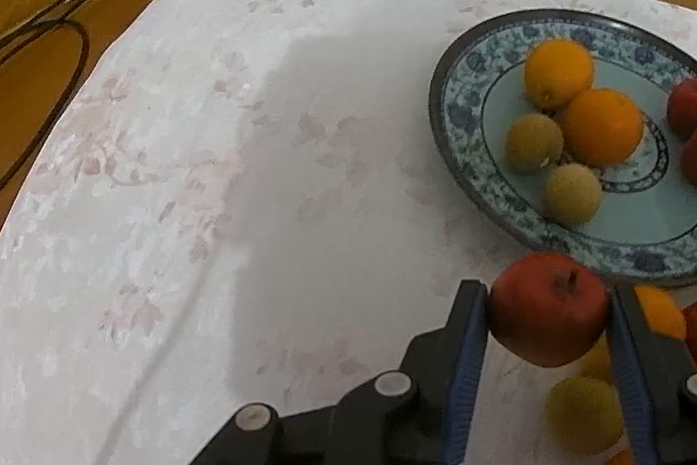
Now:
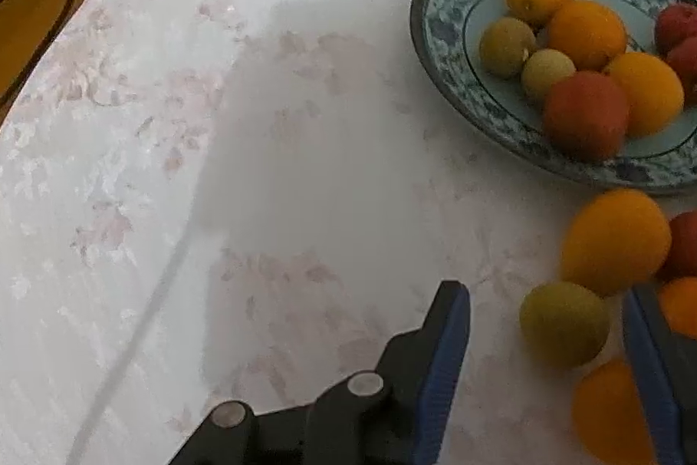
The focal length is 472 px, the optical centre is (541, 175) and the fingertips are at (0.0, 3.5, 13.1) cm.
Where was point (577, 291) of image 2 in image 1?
[598, 385]
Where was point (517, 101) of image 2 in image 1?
[538, 194]
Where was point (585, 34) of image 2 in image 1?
[603, 125]
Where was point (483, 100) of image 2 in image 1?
[503, 192]
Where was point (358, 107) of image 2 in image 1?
[379, 198]
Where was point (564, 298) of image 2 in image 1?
[586, 390]
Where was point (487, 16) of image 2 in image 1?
[504, 100]
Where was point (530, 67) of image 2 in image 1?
[553, 166]
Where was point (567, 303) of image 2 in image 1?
[588, 394]
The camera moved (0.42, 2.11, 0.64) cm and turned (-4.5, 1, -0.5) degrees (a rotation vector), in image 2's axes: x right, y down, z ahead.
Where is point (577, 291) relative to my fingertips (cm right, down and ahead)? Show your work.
Same point in image 1: (598, 385)
Lens distortion: too large to triangulate
Estimated depth ≈ 13.4 cm
Right of the camera = (x - centre x) · depth / focal length = (577 - 541) · 13.4 / 472 = 1.0 cm
Down from the camera = (y - centre y) · depth / focal length = (291 - 175) · 13.4 / 472 = 3.3 cm
Offset = (right, down, depth) - fingertips = (1.0, 3.3, 13.4) - (0.0, 3.5, 13.1) = (1.0, -0.2, 0.3) cm
Is that point where the fingertips would close? yes
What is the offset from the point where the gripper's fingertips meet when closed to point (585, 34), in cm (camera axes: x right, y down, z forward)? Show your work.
Same point in image 1: (603, 125)
Lens distortion: too large to triangulate
Estimated depth ≈ 19.1 cm
Right of the camera ≈ 1.8 cm
Down from the camera ≈ -5.9 cm
Offset = (right, down, depth) - fingertips = (1.8, -5.9, 19.1) - (0.0, 3.5, 13.1) = (1.8, -9.4, 6.0) cm
Is that point where the fingertips would close? no
